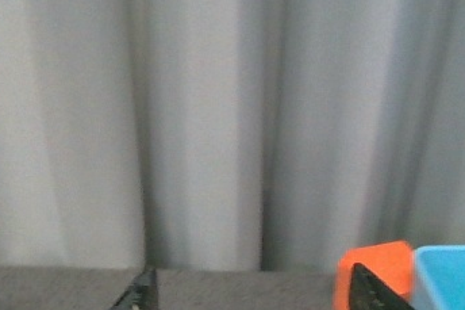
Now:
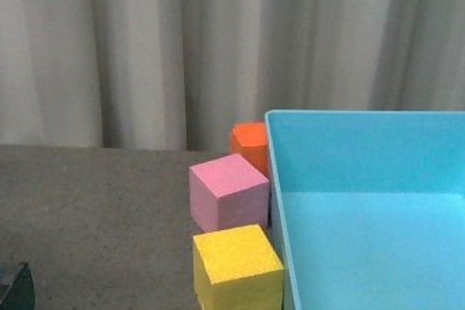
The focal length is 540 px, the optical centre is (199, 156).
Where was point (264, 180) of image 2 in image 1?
out of view
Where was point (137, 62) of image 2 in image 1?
[198, 160]
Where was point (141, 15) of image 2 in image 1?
[208, 98]
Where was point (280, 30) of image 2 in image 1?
[396, 110]
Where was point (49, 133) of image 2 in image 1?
[73, 252]
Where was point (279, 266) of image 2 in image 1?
out of view
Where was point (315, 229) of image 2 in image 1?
out of view
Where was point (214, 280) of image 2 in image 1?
out of view
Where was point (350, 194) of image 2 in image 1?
out of view
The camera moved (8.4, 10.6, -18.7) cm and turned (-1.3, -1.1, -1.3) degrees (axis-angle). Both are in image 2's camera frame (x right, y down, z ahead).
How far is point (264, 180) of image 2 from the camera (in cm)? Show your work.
In image 1: out of view, so can't triangulate
Estimated depth ≈ 51.5 cm
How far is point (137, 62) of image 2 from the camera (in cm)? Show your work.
In image 1: (198, 160)
Lens distortion: small
With the camera's turn undone = (198, 160) rotated by (1.3, 1.1, 1.3) degrees = (208, 148)
Parallax in y = 148 - 62 = 86 px
Pixels from centre = 148 - 156 = -8 px
Depth = (focal length · move down - pixels from centre · move ahead) / parallax = (540 · 10.6 - (-8) · (-18.7)) / 86 = (5724 - 149.6) / 86 = 5574.4 / 86 = 64.8 cm
